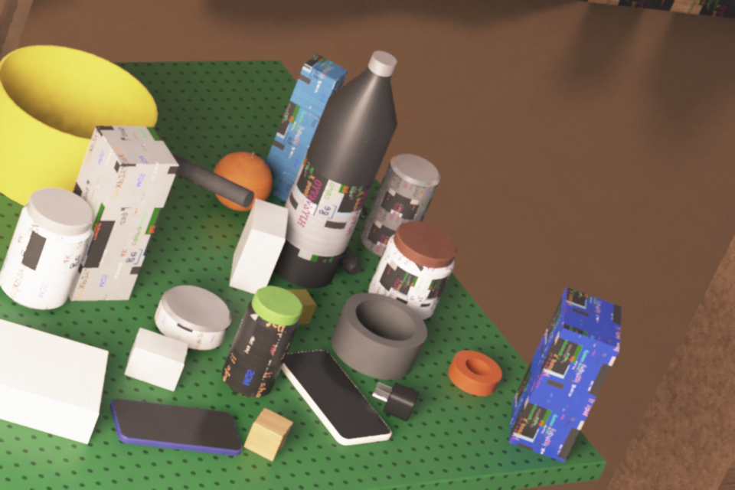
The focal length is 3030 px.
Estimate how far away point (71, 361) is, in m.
3.33
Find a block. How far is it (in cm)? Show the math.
Pixel: (156, 359)
Edge pixels: (131, 350), (182, 368)
Apparent size = √((182 - 131)² + (368 - 350)²) = 54 px
Physical size ≈ 6.0 cm
Depth = focal length × physical size / apparent size = 3030 × 6.0 / 54 = 336.7 cm
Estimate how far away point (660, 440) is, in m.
4.91
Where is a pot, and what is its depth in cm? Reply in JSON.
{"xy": [75, 109], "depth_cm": 376.7}
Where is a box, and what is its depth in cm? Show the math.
Pixel: (259, 246)
Edge pixels: (242, 290), (276, 205)
Apparent size = √((276 - 242)² + (290 - 205)²) = 92 px
Physical size ≈ 10.9 cm
Depth = focal length × physical size / apparent size = 3030 × 10.9 / 92 = 359.0 cm
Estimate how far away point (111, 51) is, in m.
5.74
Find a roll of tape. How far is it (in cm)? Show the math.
Pixel: (472, 379)
Edge pixels: (451, 362), (497, 383)
Apparent size = √((497 - 451)² + (383 - 362)²) = 51 px
Physical size ≈ 6.0 cm
Depth = focal length × physical size / apparent size = 3030 × 6.0 / 51 = 356.5 cm
